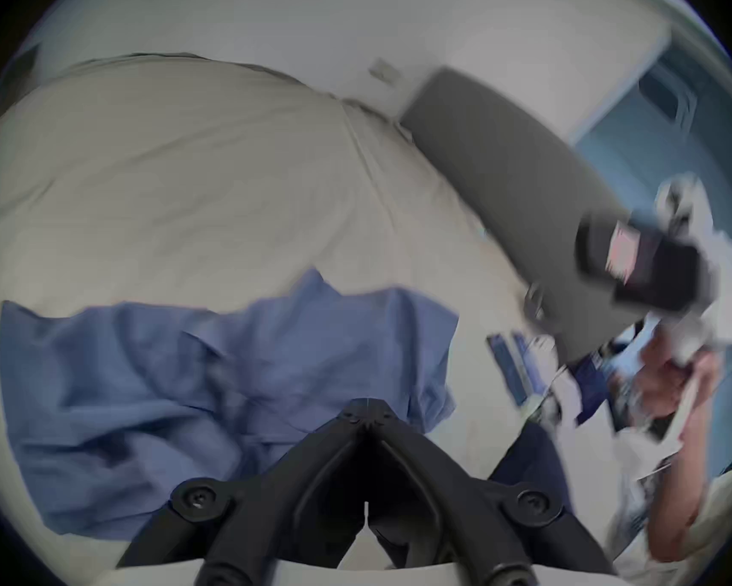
Find the difference in distance from the camera, point 529,270 versus point 170,214. I need it in m. Digits only. 0.55
Not the pixel distance, the real one: how far is point 504,217 from point 253,114, in m? Digits only. 0.89
For point 374,92 and point 466,130, whose distance to the camera is larger? point 374,92
Let me know the depth of point 504,217. I need it in m. Digits only. 0.81
Camera distance of point 464,379, in m? Digits only. 0.31
